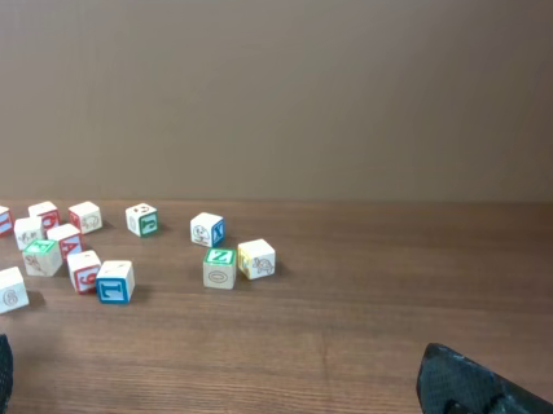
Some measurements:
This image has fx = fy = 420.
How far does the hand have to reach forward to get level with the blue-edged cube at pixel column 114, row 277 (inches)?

Ignoring sideways offset, the blue-edged cube at pixel column 114, row 277 is ahead of the fingertips along the gripper's axis by 10.7 in.

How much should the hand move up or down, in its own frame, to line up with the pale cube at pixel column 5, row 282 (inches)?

For the arm to point straight at the pale cube at pixel column 5, row 282, its up/down shift in the tool frame is 6.3 in down.

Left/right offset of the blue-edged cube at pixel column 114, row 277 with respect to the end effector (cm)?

With respect to the gripper tips, the lateral displacement of the blue-edged cube at pixel column 114, row 277 is 10.1 cm left.

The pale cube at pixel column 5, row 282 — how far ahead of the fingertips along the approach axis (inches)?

Along where the gripper points, the separation between its tips and the pale cube at pixel column 5, row 282 is 10.3 in.

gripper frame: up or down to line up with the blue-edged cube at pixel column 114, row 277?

To aim directly at the blue-edged cube at pixel column 114, row 277, the end effector must shift, in its own frame, down.

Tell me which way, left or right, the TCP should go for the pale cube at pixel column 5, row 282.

In this image, the pale cube at pixel column 5, row 282 sits on the gripper's left.

